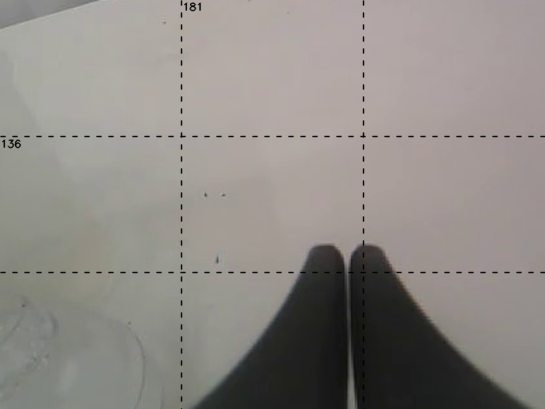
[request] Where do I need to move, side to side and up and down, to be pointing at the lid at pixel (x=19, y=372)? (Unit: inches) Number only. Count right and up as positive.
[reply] -5.0, -4.2
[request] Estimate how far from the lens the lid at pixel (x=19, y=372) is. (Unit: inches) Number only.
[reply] 10.4
